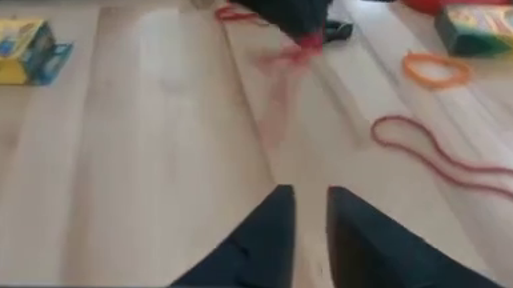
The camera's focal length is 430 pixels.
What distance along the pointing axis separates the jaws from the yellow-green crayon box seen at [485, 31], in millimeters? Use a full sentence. The forward offset of the yellow-green crayon box seen at [485, 31] from the gripper's fingertips along the approach axis is 350 mm.
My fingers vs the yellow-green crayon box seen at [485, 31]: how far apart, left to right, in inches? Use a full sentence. For the fingers to line up with the yellow-green crayon box seen at [485, 31], the hand should shift 8.0 in to the right.
